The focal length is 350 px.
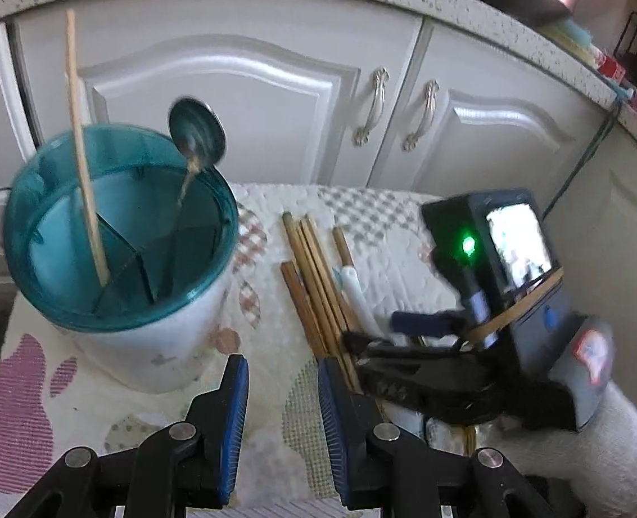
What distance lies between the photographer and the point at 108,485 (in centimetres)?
5.5

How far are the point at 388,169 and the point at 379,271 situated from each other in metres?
0.207

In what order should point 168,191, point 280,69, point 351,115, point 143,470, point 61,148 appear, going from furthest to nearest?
point 351,115
point 280,69
point 168,191
point 61,148
point 143,470

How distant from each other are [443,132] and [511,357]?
0.393 meters

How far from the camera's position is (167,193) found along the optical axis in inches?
7.47

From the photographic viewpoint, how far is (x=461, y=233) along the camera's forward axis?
0.140 metres

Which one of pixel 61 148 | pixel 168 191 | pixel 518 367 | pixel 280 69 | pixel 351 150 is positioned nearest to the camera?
pixel 518 367

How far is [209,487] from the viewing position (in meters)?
0.061

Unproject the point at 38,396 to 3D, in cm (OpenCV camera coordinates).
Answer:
(-20.1, 9.7, 17.5)

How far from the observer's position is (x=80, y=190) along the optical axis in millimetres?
166

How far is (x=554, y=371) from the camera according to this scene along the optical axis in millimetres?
114

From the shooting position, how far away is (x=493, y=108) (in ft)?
1.365

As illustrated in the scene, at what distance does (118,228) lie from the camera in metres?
0.185

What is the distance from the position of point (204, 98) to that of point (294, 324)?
25.9cm

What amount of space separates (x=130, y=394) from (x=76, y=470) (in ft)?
0.560

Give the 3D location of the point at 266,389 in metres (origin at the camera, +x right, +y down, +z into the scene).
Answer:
(-0.035, 0.090, 0.228)

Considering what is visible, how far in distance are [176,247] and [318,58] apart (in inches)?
10.70

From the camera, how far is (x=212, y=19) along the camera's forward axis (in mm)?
266

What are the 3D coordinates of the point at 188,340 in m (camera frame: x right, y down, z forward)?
(-0.063, 0.039, 0.156)

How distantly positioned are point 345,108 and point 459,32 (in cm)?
17.3

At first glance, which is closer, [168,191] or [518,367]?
[518,367]

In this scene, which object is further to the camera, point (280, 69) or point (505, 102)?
point (505, 102)
